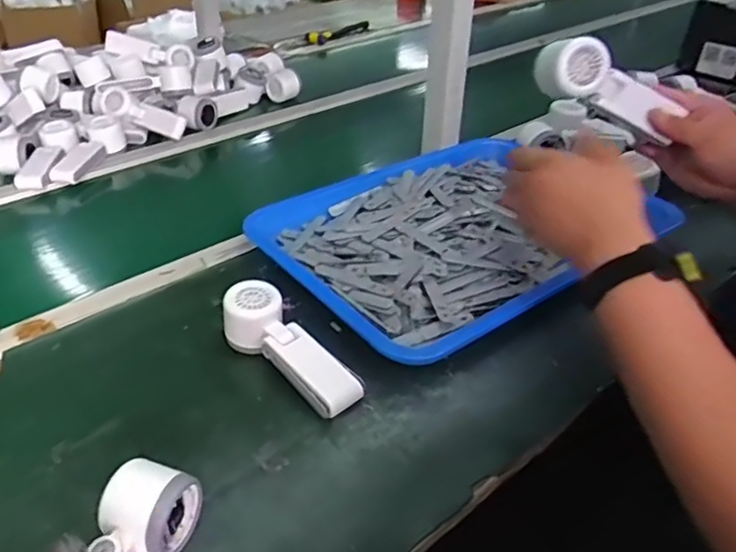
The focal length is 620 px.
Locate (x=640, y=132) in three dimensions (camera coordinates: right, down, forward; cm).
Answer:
(30.1, -15.9, 72.4)

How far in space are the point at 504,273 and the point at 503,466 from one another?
239 millimetres

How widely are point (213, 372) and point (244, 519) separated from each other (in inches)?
6.52

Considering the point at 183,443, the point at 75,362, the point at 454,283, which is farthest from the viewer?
the point at 454,283

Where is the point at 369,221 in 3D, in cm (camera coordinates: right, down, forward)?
(0.1, -6.8, 78.4)

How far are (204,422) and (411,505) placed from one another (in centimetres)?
19.4

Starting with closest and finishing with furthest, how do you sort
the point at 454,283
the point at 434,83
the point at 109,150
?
1. the point at 454,283
2. the point at 434,83
3. the point at 109,150

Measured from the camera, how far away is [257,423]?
1.794ft

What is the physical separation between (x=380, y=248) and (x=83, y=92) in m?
0.727

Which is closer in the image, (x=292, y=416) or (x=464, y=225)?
(x=292, y=416)

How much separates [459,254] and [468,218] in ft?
0.254

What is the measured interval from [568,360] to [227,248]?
1.374 feet

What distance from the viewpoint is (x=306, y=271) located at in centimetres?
67.8

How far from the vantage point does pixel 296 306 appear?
67.3cm

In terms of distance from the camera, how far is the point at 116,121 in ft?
3.308

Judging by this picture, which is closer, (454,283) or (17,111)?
(454,283)

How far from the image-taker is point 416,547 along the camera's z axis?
469 mm

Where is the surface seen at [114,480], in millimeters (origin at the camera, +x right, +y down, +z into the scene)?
(-184, 148, 432)

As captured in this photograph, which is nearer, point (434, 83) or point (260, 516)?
point (260, 516)

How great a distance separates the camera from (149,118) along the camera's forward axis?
3.443 ft

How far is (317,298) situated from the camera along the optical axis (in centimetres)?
64.4

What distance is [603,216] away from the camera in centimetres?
54.9

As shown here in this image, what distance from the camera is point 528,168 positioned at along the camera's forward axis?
0.579 metres
